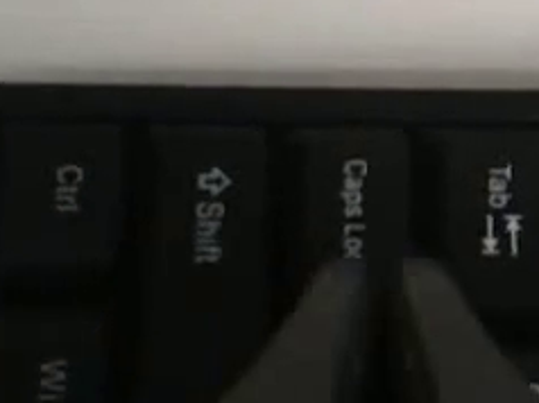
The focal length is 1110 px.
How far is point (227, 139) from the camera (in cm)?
14.8
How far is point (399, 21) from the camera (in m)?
0.176
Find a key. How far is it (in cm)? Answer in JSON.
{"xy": [209, 302], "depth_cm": 14.1}
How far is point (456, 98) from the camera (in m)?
0.156
